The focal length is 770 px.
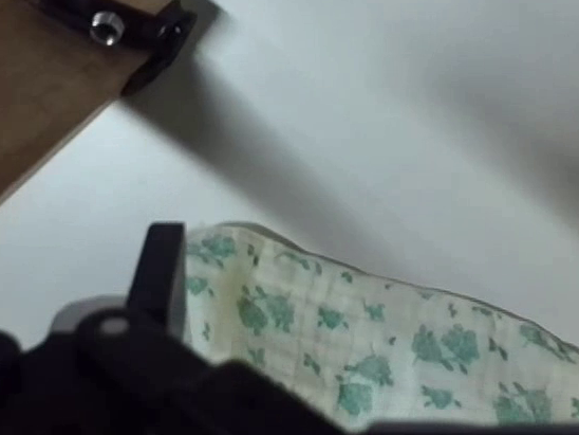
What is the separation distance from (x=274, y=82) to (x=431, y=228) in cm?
8.9

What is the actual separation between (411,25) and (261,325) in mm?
131

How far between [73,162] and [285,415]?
0.842ft

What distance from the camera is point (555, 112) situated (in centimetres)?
30.7

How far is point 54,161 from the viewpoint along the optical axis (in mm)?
326

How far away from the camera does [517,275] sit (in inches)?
12.94

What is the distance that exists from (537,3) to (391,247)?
0.112 meters

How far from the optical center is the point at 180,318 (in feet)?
0.469

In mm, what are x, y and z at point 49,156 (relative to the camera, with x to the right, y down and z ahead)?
(-73, -19, 233)

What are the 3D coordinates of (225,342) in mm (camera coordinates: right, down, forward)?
(-25, 47, 298)

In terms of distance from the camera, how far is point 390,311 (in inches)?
12.81

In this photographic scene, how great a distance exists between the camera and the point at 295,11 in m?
0.302

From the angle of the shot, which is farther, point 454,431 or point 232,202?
point 232,202

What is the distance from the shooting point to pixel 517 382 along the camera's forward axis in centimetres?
31.2

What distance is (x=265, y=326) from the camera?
1.018 ft

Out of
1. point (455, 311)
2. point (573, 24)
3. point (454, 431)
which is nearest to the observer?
point (454, 431)

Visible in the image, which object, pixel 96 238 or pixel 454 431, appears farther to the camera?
pixel 96 238

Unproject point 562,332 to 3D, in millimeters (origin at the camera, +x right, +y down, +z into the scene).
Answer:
(114, 48, 335)

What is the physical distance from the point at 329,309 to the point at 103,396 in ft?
0.711

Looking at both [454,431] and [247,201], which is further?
[247,201]

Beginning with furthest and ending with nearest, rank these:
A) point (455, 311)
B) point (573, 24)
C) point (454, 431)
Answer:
point (455, 311), point (573, 24), point (454, 431)

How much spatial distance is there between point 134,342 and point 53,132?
0.459ft

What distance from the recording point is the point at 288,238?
331mm
